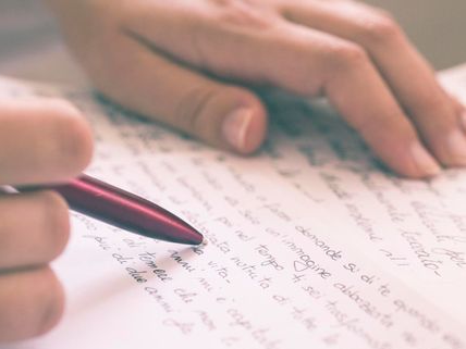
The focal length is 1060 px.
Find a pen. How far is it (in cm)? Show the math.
Position in the image: (126, 211)
Edge pixels: (52, 186), (201, 240)
Span in pixels = √((201 − 52)² + (240 − 186)²) = 158 px
Physical span ≈ 4.2 cm
Depth = focal length × physical span / span in pixels = 1060 × 4.2 / 158 = 28.2 cm
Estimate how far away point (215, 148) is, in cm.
35.4
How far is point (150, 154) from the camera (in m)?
0.346
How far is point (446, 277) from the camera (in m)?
0.282
